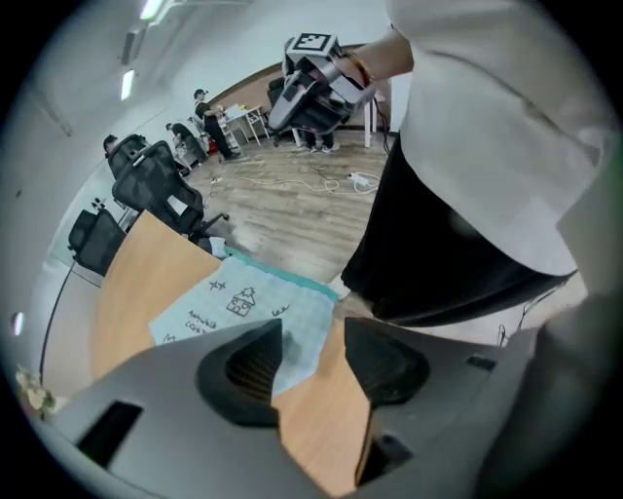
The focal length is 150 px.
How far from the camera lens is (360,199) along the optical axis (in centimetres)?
123.1

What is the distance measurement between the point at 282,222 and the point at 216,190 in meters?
1.494

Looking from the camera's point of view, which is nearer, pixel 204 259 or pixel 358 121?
pixel 204 259

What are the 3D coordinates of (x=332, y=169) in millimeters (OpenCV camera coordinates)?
(235, -904, 1563)

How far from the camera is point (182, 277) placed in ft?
0.634

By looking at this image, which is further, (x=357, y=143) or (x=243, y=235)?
(x=357, y=143)

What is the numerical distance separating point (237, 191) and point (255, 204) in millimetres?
517

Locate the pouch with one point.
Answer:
(238, 302)

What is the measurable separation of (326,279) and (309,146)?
6.494 feet

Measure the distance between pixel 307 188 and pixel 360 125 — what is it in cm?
191.9

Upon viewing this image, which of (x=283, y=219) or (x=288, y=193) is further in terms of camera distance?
(x=288, y=193)

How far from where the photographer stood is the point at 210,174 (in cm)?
235.6

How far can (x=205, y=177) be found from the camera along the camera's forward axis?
2342 mm

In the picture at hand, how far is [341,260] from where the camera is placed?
0.972 meters

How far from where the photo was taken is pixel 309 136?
5.938 ft

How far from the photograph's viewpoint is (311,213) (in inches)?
48.97

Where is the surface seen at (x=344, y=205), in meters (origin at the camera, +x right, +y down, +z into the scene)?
(0.279, -0.368, 1.230)

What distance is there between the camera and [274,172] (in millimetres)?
1784
